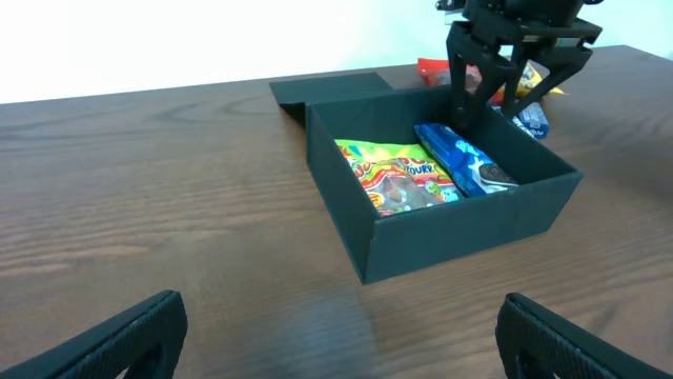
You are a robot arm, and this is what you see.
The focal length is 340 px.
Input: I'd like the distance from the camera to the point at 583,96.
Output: About 61.3 centimeters.
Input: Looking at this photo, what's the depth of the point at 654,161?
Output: About 45.9 centimeters.
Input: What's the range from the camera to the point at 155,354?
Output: About 8.3 centimeters.
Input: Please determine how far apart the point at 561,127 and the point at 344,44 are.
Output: About 39.1 centimeters.
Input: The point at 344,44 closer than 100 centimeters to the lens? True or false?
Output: True.
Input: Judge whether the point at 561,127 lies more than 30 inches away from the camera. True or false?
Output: False.
